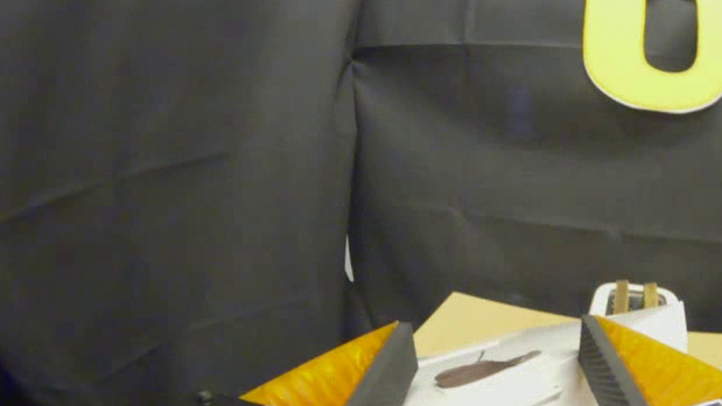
The surface at [559, 176] lies at a distance from the surface at [167, 214] of about 0.679 m.
The surface at [626, 1] lies at a distance from the surface at [198, 40] of about 0.696 m.
The surface at [696, 196] lies at a distance from the surface at [682, 79] of about 0.210 m.
